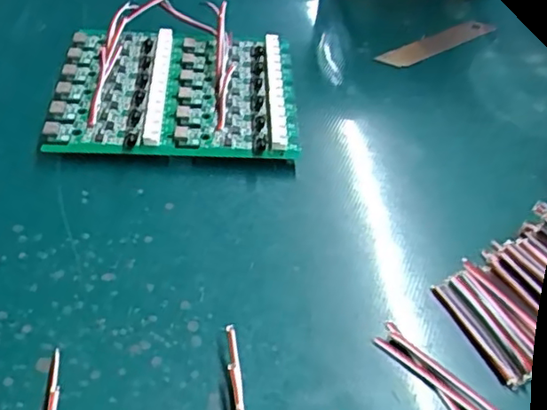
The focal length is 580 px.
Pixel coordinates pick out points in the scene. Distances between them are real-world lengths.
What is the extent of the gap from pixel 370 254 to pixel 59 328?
0.440 ft

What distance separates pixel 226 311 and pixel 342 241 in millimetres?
63

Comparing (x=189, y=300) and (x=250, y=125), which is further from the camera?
(x=250, y=125)

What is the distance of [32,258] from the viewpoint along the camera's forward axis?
248mm

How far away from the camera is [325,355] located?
0.23m

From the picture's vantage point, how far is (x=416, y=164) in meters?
0.30

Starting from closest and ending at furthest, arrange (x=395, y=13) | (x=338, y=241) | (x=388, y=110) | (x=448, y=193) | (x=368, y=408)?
(x=368, y=408), (x=338, y=241), (x=448, y=193), (x=388, y=110), (x=395, y=13)

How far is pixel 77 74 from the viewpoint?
0.32 m

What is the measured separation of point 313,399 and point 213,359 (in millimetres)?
41

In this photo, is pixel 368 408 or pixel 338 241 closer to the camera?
pixel 368 408

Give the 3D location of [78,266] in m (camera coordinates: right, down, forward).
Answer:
(-0.082, 0.026, 0.247)

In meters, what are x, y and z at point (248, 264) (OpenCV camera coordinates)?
(-0.011, 0.026, 0.253)

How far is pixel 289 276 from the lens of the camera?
0.828 ft

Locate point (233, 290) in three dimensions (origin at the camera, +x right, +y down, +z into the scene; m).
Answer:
(-0.016, 0.036, 0.244)

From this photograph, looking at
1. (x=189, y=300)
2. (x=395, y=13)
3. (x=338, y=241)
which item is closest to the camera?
(x=189, y=300)

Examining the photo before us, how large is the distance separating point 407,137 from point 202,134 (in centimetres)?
11.0

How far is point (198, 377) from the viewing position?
21.9cm

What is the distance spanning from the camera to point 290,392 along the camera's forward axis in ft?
0.71

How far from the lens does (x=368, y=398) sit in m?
0.22

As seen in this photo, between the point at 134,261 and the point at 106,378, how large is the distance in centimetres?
5.4

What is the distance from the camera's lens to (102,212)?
26.7 cm

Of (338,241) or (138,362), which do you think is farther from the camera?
(338,241)

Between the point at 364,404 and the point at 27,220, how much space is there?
0.537 ft
